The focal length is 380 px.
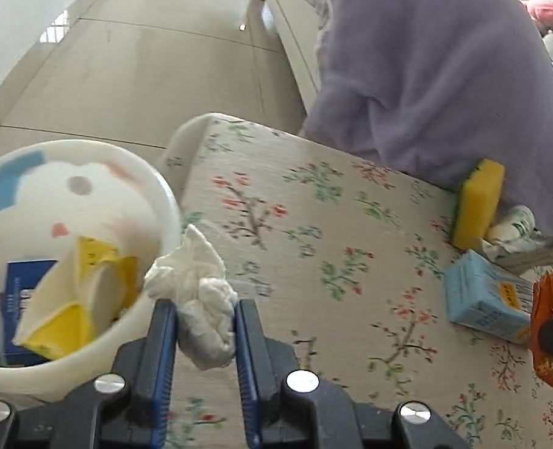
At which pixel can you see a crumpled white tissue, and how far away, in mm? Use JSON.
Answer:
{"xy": [197, 301], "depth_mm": 115}

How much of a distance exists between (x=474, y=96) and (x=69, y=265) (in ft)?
1.315

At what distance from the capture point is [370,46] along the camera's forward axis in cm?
32.2

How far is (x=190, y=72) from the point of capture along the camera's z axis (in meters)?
0.921

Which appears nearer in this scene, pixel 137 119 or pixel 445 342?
pixel 445 342

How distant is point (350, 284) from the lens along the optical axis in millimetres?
244

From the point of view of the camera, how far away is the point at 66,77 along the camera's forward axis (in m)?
0.752

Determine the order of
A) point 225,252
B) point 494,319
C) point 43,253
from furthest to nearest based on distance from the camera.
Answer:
point 43,253, point 494,319, point 225,252

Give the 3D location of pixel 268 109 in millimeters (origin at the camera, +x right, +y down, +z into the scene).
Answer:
(-14, -291, 923)

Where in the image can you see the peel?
(548, 299)

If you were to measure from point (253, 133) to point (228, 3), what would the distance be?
135.9cm

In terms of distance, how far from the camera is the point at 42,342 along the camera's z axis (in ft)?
0.654

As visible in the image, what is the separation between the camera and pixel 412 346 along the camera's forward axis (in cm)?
23.2

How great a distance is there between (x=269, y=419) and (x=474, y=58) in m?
0.358

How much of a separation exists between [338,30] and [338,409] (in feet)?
1.134

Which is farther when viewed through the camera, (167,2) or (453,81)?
(167,2)

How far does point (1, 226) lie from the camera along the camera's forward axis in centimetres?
24.2

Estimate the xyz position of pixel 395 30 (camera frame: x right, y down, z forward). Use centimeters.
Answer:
(11.9, -17.8, 30.8)

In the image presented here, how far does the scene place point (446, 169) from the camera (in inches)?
13.72
